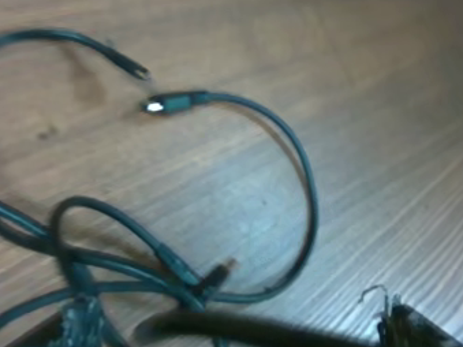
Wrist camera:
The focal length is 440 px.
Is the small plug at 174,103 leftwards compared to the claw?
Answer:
Yep
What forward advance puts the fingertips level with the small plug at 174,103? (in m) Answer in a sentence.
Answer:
In the pointing direction, the distance still to close between the jaws and the small plug at 174,103 is 0.220 m.
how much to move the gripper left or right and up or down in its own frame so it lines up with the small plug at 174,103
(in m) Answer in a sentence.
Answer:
To line the gripper up with the small plug at 174,103 in its own frame, it should move 0.051 m to the left and 0.022 m down.
